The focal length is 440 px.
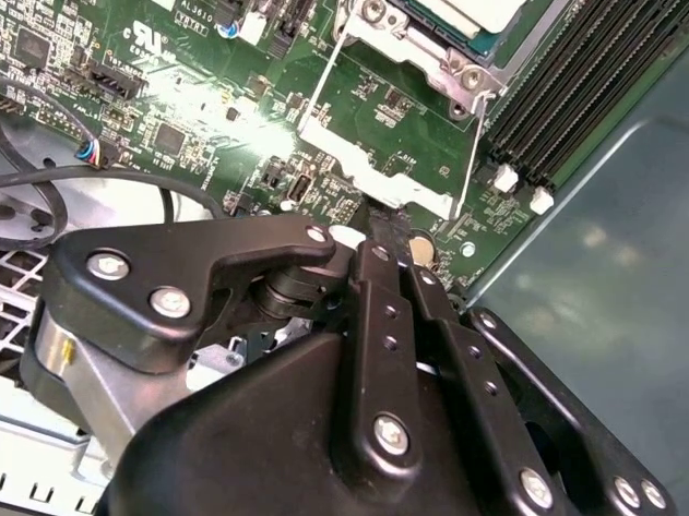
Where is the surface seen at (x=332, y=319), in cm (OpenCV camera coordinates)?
(-0.3, 1.6, 11.3)

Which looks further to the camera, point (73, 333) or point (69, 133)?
point (69, 133)

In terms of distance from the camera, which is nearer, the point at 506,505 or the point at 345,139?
the point at 506,505

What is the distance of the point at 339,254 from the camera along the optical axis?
0.127 metres

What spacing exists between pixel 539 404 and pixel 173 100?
0.171 metres

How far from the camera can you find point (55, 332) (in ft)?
0.230

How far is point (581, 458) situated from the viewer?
0.087 meters

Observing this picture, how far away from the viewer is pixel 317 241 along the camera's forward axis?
0.116 m

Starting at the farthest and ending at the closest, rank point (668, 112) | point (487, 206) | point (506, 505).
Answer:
point (487, 206)
point (668, 112)
point (506, 505)

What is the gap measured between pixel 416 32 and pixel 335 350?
0.426 feet

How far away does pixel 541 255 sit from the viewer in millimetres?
196

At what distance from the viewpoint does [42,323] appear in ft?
0.240

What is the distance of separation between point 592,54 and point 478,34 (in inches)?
1.89

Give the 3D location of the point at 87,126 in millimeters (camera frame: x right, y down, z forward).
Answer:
(-109, -56, 182)

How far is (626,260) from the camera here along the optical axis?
0.155 metres

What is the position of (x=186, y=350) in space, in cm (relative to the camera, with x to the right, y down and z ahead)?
(-2.6, 1.5, 7.0)

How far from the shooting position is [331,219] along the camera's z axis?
0.681 ft

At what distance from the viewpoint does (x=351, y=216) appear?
207 mm

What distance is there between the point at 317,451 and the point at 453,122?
15.6 cm

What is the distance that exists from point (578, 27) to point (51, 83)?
0.208 m

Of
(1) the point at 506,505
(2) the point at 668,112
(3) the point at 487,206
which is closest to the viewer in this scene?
(1) the point at 506,505

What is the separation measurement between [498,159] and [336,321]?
0.112 meters

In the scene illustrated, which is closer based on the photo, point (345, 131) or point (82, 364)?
point (82, 364)
